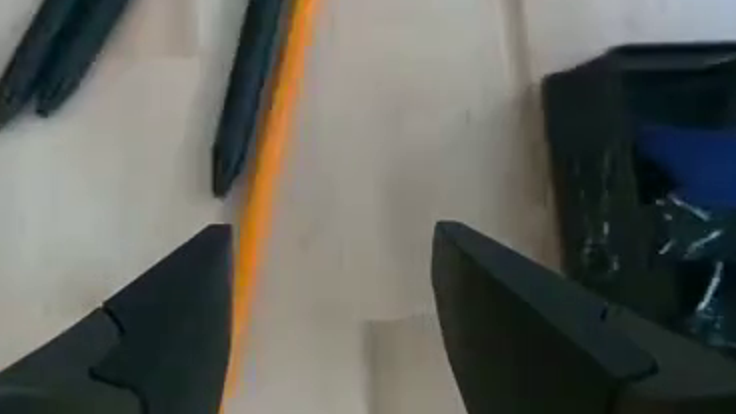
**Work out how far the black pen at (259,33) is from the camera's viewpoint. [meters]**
0.186 meters

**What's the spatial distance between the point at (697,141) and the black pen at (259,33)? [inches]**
5.1 inches

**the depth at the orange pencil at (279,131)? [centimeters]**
18.9 centimeters

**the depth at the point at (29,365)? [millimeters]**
60 millimeters

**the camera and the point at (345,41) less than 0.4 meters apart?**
yep

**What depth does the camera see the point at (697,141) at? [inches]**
7.8 inches

